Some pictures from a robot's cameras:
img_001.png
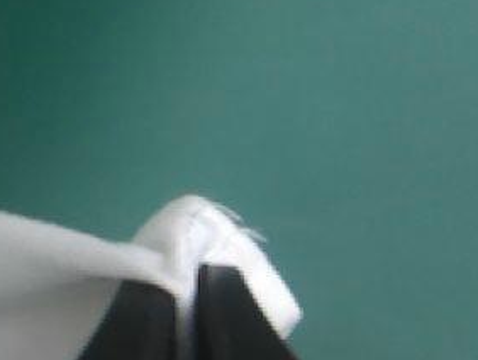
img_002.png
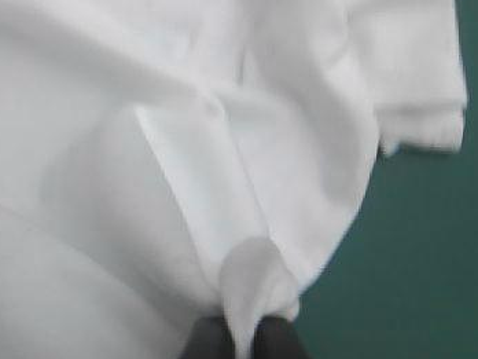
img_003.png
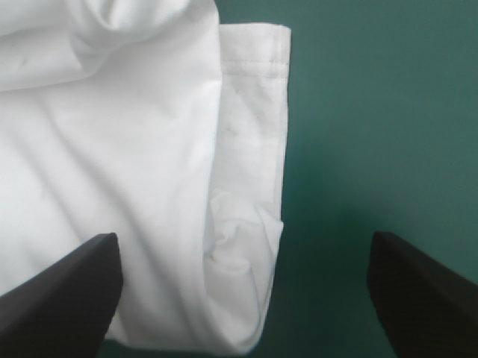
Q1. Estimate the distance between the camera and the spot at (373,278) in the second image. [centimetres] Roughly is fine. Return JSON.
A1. {"value_cm": 32}

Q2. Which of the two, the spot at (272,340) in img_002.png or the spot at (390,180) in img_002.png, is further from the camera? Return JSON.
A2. {"value": "spot at (390,180) in img_002.png"}

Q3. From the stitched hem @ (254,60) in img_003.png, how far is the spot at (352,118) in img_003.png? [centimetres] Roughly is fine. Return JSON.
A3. {"value_cm": 5}

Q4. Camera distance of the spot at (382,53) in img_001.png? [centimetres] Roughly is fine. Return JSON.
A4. {"value_cm": 39}

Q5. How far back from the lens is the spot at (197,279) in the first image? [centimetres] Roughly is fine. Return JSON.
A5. {"value_cm": 11}

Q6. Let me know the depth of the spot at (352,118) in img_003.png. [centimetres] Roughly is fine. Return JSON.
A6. {"value_cm": 16}

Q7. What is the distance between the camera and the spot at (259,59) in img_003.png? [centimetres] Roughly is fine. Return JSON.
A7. {"value_cm": 17}

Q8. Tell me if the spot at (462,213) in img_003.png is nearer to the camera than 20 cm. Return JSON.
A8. {"value": true}

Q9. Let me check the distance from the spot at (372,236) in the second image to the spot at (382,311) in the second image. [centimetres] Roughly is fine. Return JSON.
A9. {"value_cm": 3}

